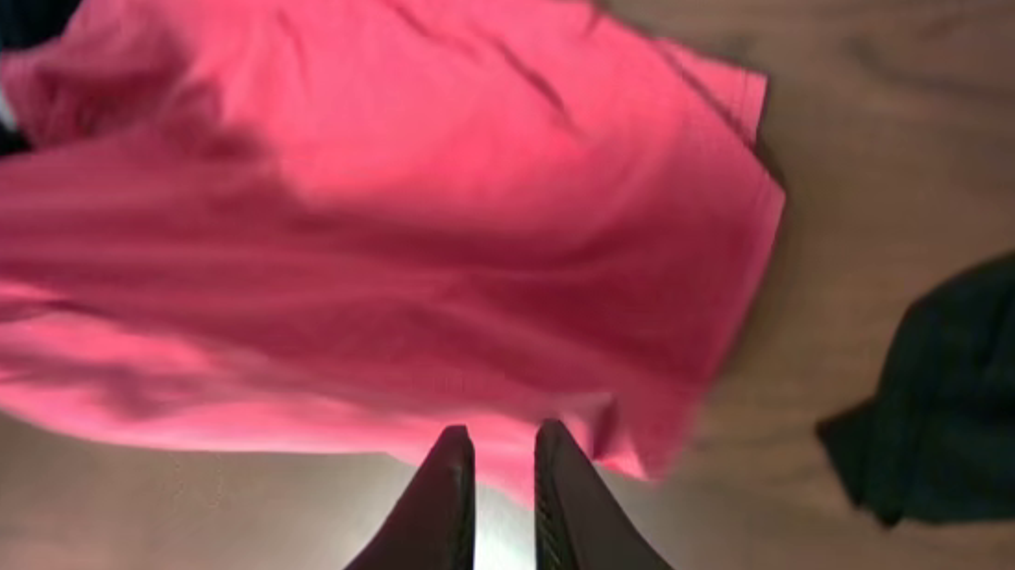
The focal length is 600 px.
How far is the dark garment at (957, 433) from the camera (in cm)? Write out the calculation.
Physical size: about 12.7 cm
Opposite edges: (957, 278), (957, 520)
Size in pixels = 520 - 278 = 242 px
Distance from the camera = focal length * physical size / size in pixels = 600 * 12.7 / 242 = 31.5 cm
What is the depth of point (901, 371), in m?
0.33
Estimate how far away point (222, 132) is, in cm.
48.0
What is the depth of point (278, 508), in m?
0.44
